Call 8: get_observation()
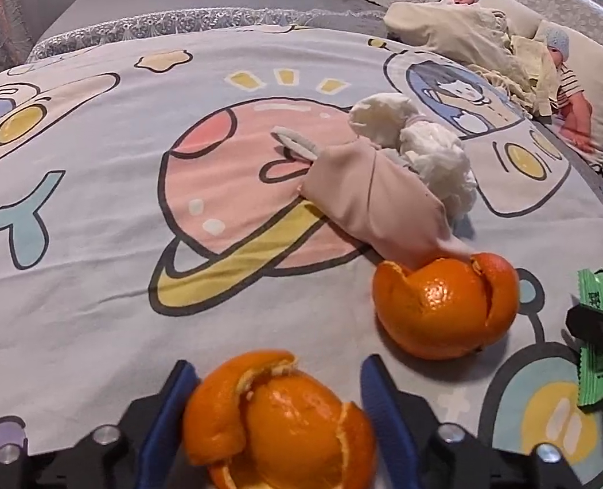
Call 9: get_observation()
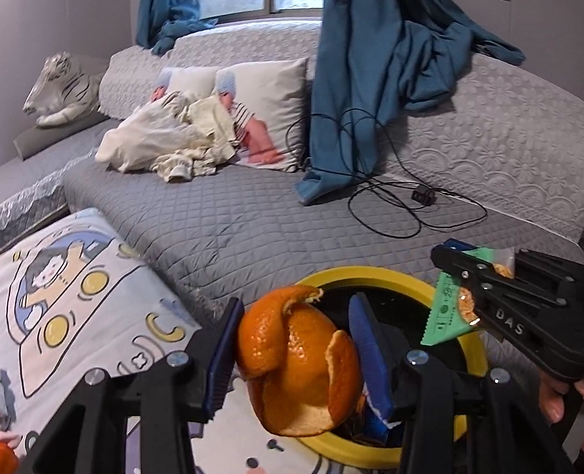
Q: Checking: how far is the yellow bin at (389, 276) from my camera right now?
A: about 388 millimeters
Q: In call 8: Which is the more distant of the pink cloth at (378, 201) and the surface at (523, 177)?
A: the surface at (523, 177)
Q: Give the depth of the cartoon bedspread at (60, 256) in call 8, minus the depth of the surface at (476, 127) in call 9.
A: -545 millimeters
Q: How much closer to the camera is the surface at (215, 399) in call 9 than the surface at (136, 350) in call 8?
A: 48 millimeters
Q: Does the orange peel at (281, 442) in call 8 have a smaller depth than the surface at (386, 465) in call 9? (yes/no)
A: yes
